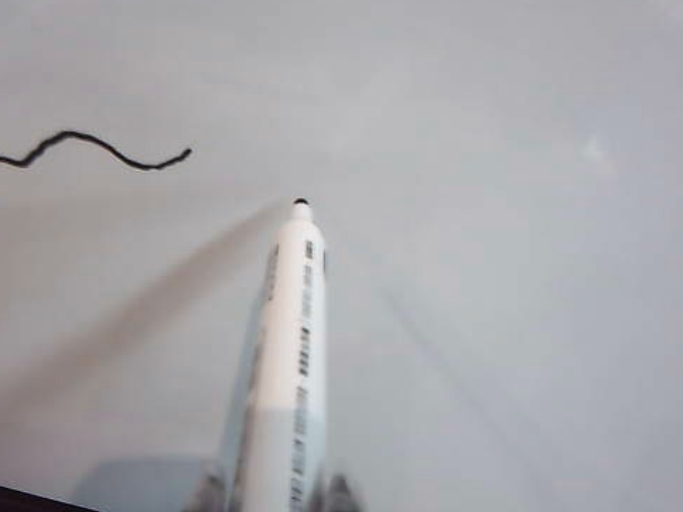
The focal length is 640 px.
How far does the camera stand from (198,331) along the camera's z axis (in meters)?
0.255

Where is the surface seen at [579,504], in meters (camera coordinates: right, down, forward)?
(0.096, 0.100, 0.264)

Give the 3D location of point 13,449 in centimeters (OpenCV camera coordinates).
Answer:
(-15.7, 9.2, 31.0)

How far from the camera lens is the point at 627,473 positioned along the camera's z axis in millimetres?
251

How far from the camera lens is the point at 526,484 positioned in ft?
0.864

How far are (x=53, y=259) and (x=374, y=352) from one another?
0.129m

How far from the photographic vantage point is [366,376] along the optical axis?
25.0 cm

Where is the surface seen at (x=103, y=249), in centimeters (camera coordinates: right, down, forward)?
(-9.0, -0.2, 24.4)

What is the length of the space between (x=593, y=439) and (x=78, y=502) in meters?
0.242

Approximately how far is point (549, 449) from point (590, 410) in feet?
0.079

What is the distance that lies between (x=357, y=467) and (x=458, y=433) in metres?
0.048

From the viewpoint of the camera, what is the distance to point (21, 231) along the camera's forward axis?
245 millimetres

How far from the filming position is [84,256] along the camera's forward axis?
245mm

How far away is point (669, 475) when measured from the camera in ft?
0.815

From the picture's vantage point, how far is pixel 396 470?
0.892 ft

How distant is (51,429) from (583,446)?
0.231 meters

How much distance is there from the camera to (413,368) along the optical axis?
0.244 m

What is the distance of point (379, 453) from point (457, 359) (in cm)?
5.9
